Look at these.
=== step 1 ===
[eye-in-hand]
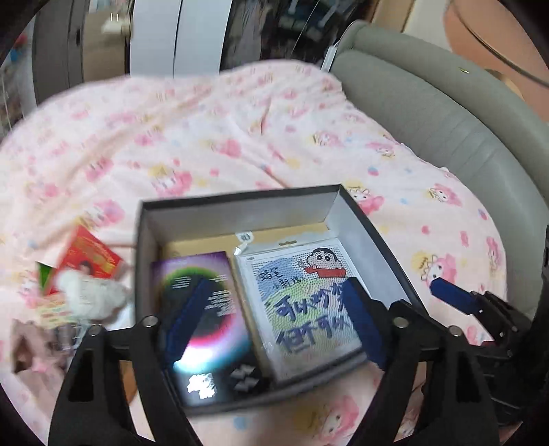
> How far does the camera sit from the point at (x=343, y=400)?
0.181 m
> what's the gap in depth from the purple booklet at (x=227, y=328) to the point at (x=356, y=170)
0.296 m
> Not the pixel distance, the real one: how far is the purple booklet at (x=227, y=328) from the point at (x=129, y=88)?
0.974 m
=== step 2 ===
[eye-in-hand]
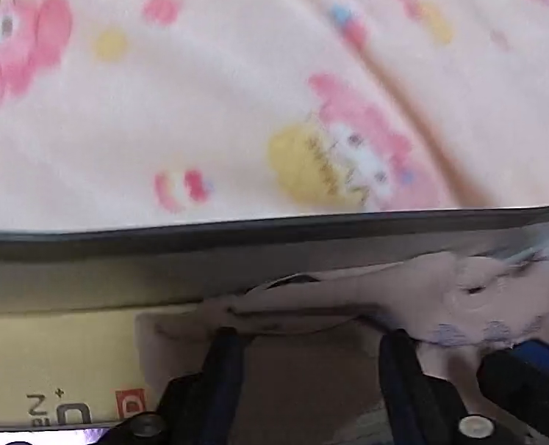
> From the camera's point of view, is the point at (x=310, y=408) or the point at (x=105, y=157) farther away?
the point at (x=105, y=157)
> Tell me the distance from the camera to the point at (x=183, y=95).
0.214 m
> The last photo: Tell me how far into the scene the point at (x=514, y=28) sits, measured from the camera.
0.332 m
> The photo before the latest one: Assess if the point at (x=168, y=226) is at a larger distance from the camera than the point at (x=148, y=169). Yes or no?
no
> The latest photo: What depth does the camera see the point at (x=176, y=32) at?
0.224 m
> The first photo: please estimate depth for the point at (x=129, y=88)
0.592 m
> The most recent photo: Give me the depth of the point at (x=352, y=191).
0.226 m
